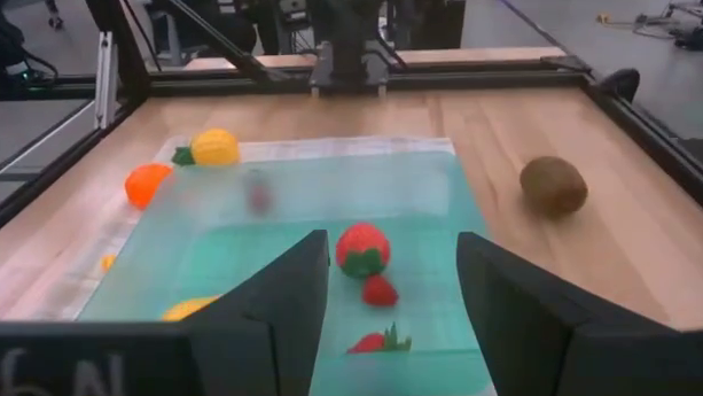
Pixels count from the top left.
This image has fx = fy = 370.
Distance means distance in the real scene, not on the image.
Straight-line distance, the spot at pixel 131,193 to the spot at pixel 450,326? Round it.
=> approx. 33 cm
Can you measure the spot at pixel 69,216 to the spot at pixel 544,25? Round it.
=> approx. 426 cm
Give me the range from the camera to the spot at pixel 131,193. Round it.
=> approx. 38 cm
Give the depth of the spot at pixel 420,223 relative to the camera. Round it.
=> approx. 36 cm
The spot at pixel 544,25 — depth? Round it.
=> approx. 362 cm
Estimate depth: the spot at pixel 69,216. Round it.
=> approx. 40 cm
checking depth order, the spot at pixel 450,326 or the spot at pixel 369,87 nearer the camera?
=> the spot at pixel 450,326
